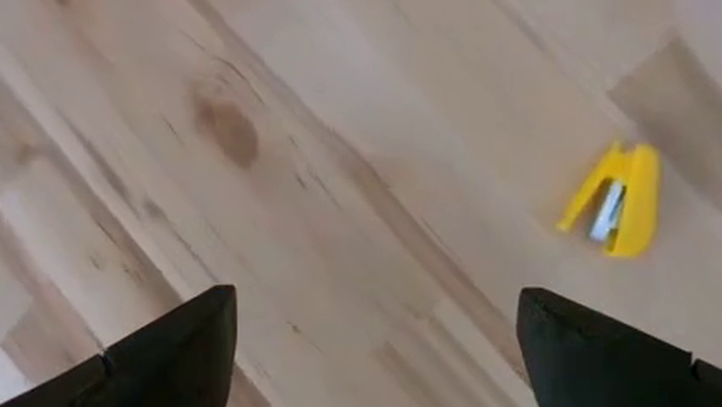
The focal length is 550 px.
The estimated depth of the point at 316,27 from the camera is 8.9 inches.
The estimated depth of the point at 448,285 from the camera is 8.6 inches.
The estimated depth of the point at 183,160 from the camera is 9.2 inches.
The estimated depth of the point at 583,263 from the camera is 8.3 inches.
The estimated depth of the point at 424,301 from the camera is 8.6 inches.
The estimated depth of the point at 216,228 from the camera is 9.1 inches.
